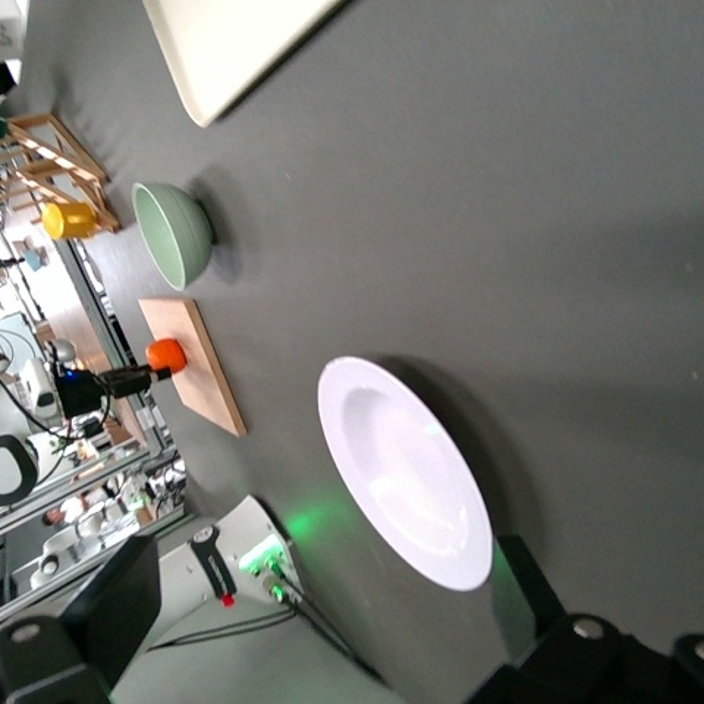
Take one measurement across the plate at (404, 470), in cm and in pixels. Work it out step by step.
True size ≈ 21.3 cm
Opposite edges: (331, 361), (479, 584)
Size in the image = √((479 - 331)² + (584 - 361)²) = 268 px
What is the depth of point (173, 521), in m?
1.630
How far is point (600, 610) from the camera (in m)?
0.385
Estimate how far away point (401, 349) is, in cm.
45.6
